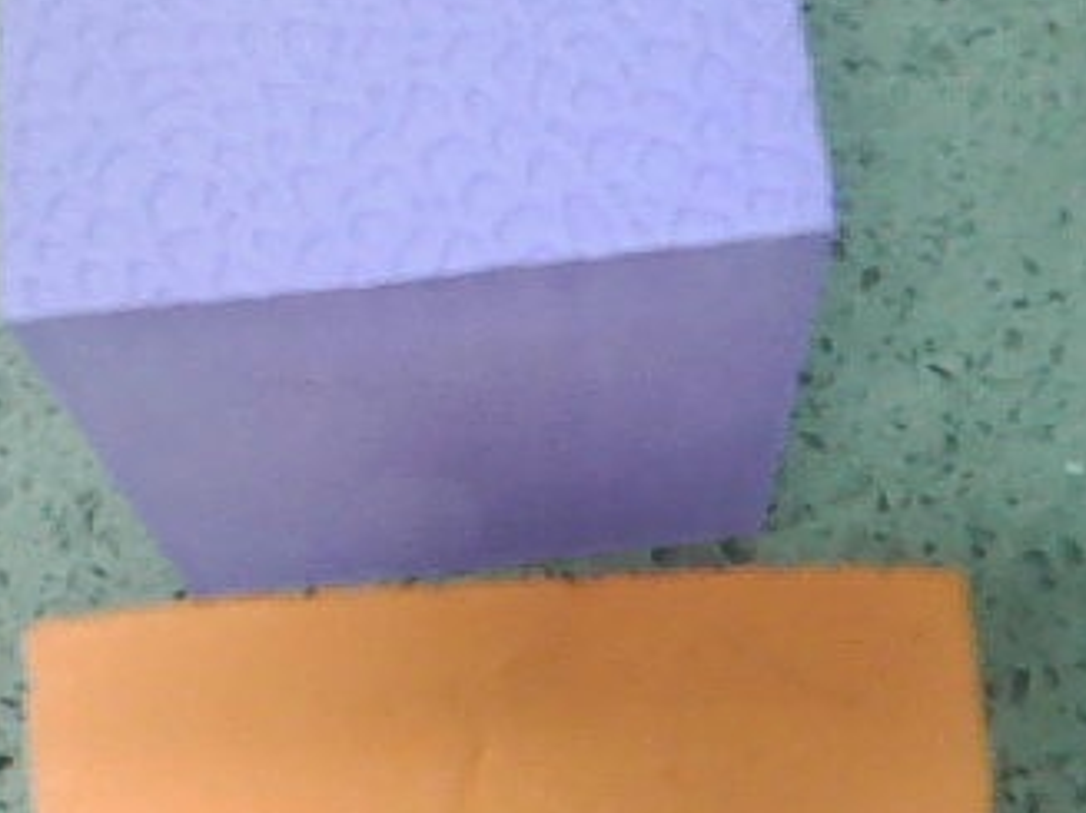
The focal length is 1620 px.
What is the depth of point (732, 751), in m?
0.096
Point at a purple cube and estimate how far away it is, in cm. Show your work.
Location: (420, 207)
Edges: (1, 228), (831, 228)
Apparent span = 831 - 1 = 830 px
Physical span ~ 6.0 cm
Distance from the camera = focal length * physical span / apparent span = 1620 * 6.0 / 830 = 11.7 cm
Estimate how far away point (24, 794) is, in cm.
16.8
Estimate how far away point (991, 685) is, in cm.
16.4
